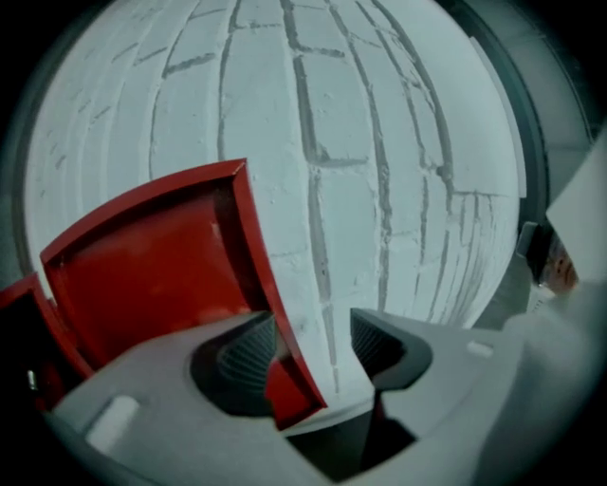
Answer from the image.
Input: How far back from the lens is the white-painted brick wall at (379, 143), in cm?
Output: 10.6 cm
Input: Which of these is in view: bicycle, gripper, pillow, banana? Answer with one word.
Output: Gripper
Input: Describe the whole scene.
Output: A wide, rounded camera view looks past a pale gripper with two dark ridged fingertips. A glossy red panel with a raised rim is on the left, in front of a white brick wall. The corners of the picture are dark.
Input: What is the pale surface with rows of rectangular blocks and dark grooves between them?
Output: A painted brick wall
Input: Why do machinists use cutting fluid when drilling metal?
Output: It cools and lubricates the drill bit so it cuts better and lasts longer.
